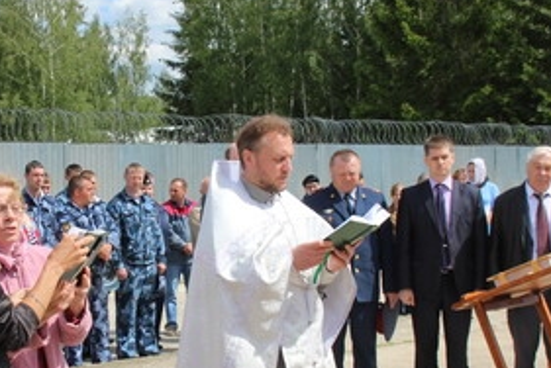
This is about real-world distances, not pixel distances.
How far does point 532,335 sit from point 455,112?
1401 inches

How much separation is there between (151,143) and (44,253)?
57.2 ft

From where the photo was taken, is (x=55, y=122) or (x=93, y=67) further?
(x=93, y=67)

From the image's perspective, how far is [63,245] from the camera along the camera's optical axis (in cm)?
385

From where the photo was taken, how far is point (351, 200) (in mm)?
8825

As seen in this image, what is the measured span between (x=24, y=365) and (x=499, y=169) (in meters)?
25.8

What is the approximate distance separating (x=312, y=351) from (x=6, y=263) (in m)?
1.40

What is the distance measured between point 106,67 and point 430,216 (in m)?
46.6

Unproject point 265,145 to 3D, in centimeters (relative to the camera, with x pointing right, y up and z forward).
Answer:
(-4, 16, 525)

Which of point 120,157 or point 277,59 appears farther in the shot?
point 277,59

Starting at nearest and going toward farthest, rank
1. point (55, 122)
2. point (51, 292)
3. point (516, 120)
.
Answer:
point (51, 292) < point (55, 122) < point (516, 120)

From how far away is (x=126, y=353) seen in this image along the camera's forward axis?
39.6 feet

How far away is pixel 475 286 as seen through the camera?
8.89 meters

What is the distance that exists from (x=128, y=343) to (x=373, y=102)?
33.8 metres

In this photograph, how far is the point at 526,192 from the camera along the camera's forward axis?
8615 mm

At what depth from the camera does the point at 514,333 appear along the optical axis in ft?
28.0

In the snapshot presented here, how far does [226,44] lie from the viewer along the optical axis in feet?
172

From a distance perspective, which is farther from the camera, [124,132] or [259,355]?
[124,132]

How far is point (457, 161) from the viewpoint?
2881 centimetres

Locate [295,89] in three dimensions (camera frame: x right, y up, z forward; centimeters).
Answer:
(80, 397, 5112)

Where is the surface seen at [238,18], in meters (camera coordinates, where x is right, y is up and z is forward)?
(-1.59, 6.97, 51.39)

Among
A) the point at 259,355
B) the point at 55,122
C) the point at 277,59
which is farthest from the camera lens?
the point at 277,59

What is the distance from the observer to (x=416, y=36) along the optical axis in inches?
1673
